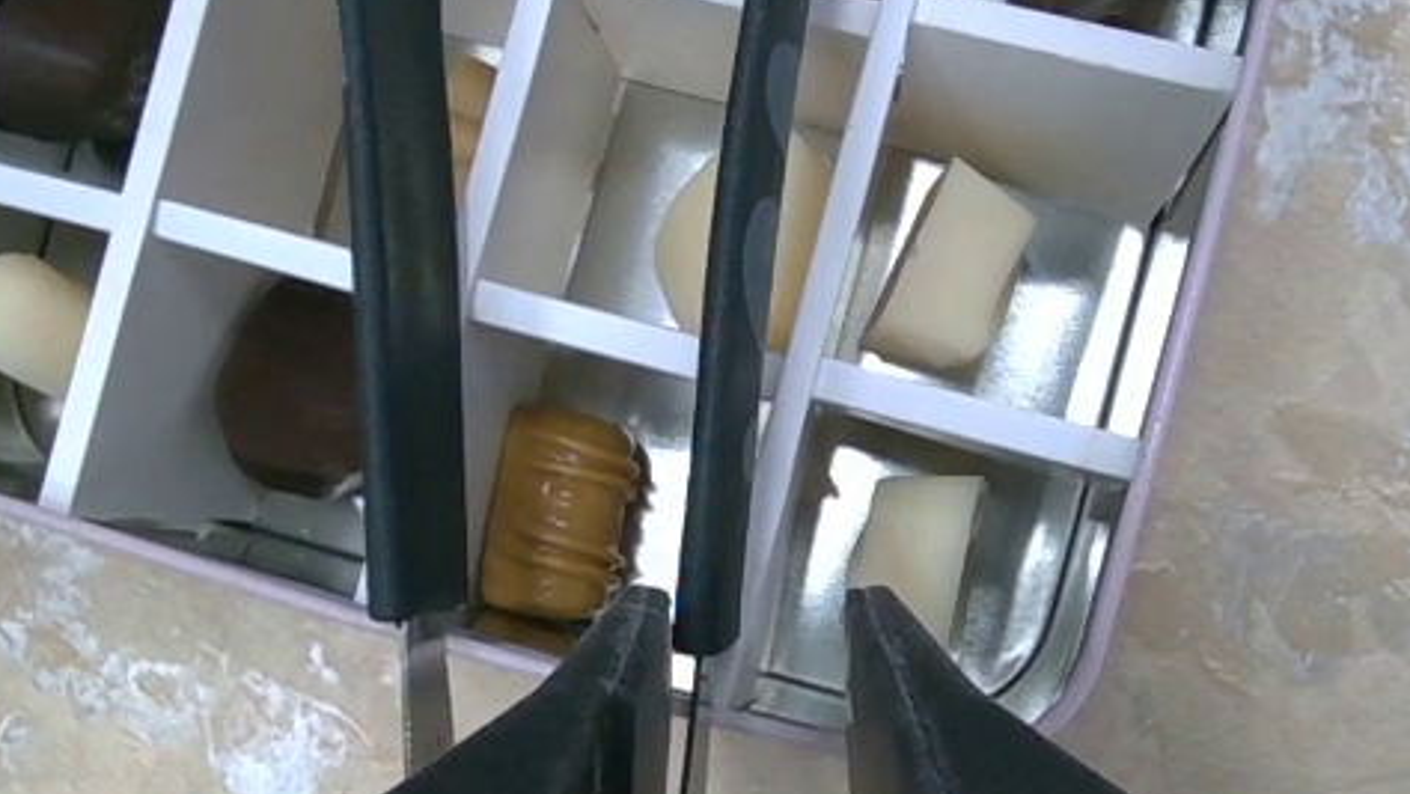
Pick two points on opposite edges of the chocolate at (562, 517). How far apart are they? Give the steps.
Actual size ≈ 2.3 cm
Endpoints: (489, 502), (637, 533)
Size in the image = sqrt((637 - 489)^2 + (533 - 502)^2) = 151 px
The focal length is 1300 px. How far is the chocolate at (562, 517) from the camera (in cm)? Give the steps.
Distance from the camera = focal length * actual size / size in the image = 1300 * 2.3 / 151 = 19.8 cm
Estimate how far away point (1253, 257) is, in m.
0.207
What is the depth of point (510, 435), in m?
0.192
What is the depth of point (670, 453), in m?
0.206
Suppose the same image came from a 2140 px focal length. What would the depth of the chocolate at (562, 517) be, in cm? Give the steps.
Distance from the camera = focal length * actual size / size in the image = 2140 * 2.3 / 151 = 32.6 cm
